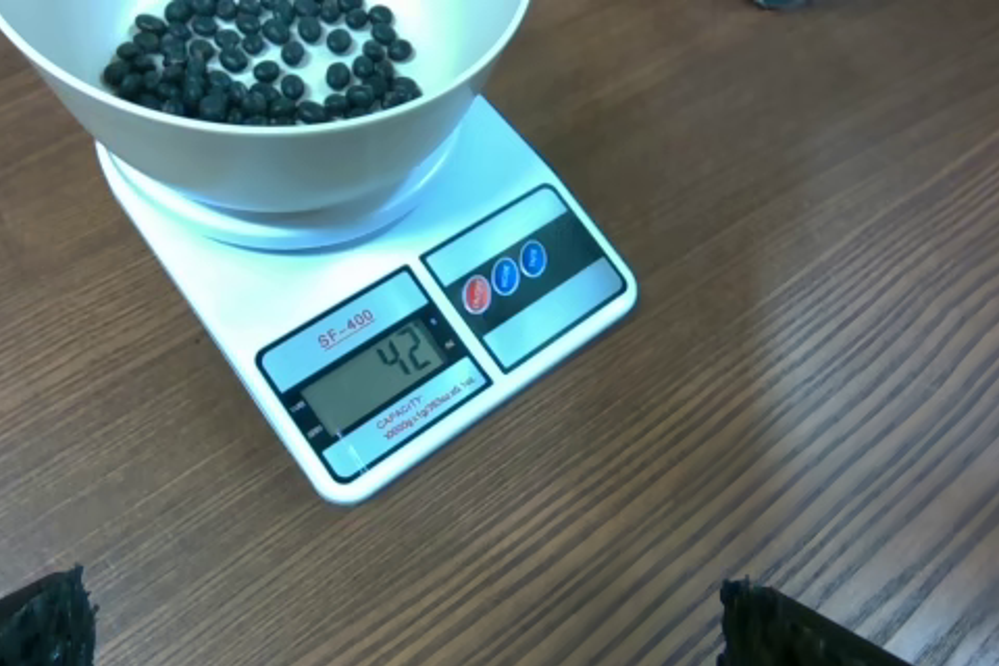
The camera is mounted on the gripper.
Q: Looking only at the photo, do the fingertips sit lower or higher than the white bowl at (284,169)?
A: lower
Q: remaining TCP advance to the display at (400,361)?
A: roughly 0.151 m
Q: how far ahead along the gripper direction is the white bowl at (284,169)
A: roughly 0.123 m
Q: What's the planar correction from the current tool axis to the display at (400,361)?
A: 0.007 m left, 0.030 m down
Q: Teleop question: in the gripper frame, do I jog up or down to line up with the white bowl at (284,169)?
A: up
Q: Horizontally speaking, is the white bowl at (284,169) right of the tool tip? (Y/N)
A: N
